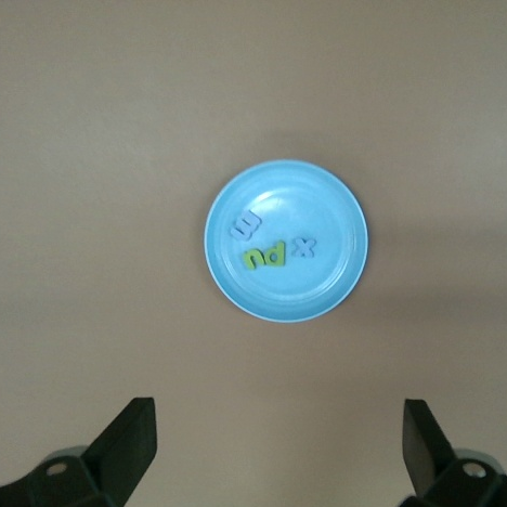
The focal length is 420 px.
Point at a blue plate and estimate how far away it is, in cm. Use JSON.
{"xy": [286, 228], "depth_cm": 53.1}
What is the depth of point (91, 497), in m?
0.09
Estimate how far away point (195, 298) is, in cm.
55.0
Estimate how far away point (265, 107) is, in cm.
51.0
